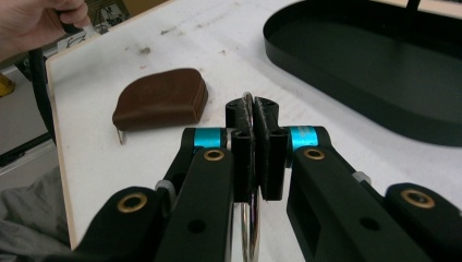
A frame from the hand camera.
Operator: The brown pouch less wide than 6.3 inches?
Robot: Yes
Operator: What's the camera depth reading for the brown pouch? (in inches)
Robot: 10.6 inches
